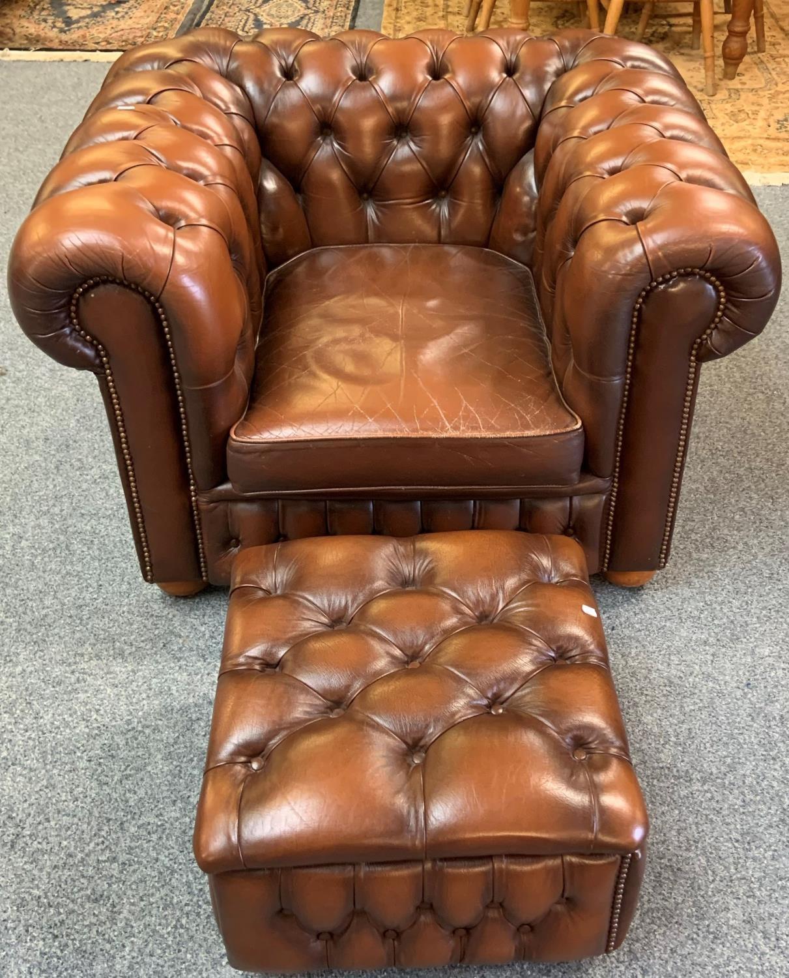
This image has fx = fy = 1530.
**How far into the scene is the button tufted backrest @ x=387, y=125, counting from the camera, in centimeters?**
247.4 centimeters

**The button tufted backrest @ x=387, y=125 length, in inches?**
36.2 inches

